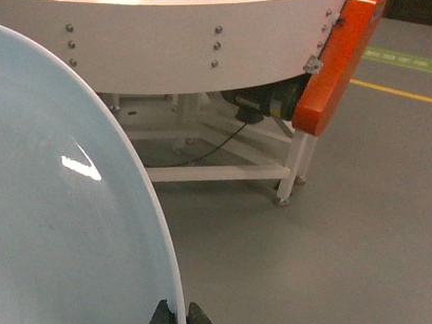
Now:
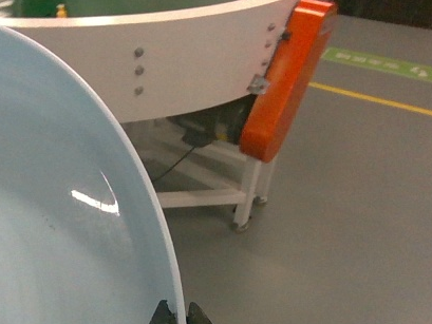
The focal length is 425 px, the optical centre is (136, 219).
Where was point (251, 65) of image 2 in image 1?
[308, 47]
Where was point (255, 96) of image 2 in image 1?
[309, 75]
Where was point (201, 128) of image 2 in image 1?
[255, 105]
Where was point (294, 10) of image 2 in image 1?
out of view
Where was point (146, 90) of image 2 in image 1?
[220, 64]
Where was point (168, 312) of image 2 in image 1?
on the gripper
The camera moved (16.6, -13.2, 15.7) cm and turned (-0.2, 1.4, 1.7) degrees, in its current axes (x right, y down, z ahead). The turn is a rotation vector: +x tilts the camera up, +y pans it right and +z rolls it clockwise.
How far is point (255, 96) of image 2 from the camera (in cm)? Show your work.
In image 1: (309, 75)
Lens distortion: small
Without the rotation = (309, 75) rotated by (0.2, -1.4, -1.7) degrees = (293, 70)
Shift in x = 293 - 255 = 38 px
Pixels from centre = 293 - 136 = 157 px
Depth = (focal length * move right - pixels from centre * move ahead) / shift = (425 * 16.6 - 157 * 15.7) / 38 = (7055 - 2464.9) / 38 = 4590.1 / 38 = 120.8 cm
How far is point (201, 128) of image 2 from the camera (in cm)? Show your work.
In image 1: (255, 105)
Lens distortion: small
Without the rotation = (255, 105) rotated by (0.2, -1.4, -1.7) degrees = (241, 101)
Shift in x = 241 - 201 = 40 px
Pixels from centre = 241 - 136 = 105 px
Depth = (focal length * move right - pixels from centre * move ahead) / shift = (425 * 16.6 - 105 * 15.7) / 40 = (7055 - 1648.5) / 40 = 5406.5 / 40 = 135.2 cm
